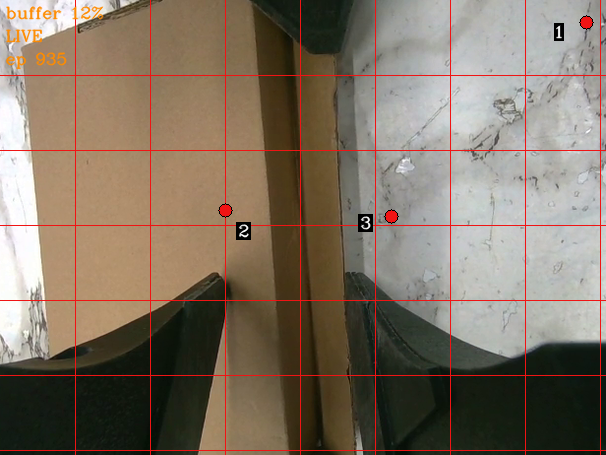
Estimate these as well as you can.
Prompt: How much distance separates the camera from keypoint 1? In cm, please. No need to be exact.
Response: 13

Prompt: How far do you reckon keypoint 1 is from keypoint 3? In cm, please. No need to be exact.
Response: 9

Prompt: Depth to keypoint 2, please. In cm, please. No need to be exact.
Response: 15

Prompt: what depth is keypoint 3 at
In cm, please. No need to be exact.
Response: 16

